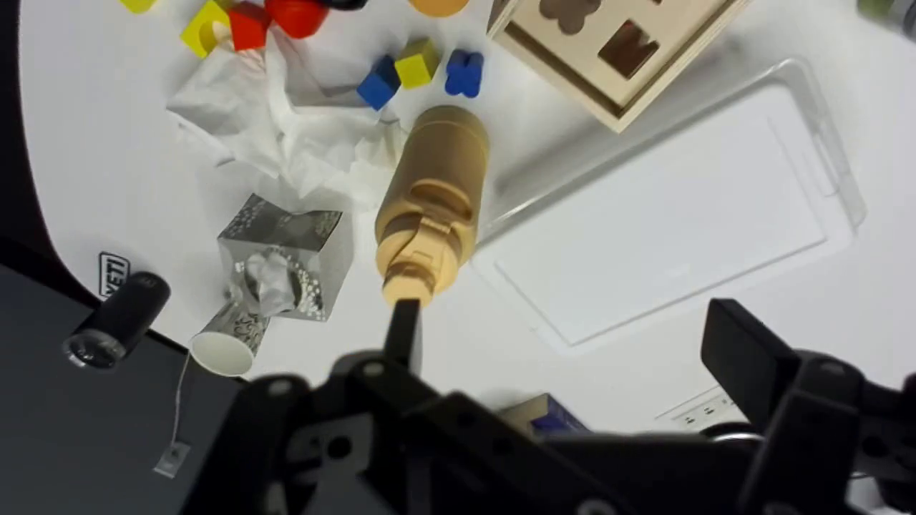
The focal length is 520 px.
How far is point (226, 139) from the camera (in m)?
0.551
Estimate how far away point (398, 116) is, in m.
0.593
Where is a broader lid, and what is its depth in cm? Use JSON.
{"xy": [445, 260], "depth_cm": 42.6}
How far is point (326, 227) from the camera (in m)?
0.603
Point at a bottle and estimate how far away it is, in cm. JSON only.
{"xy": [438, 172], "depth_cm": 46.2}
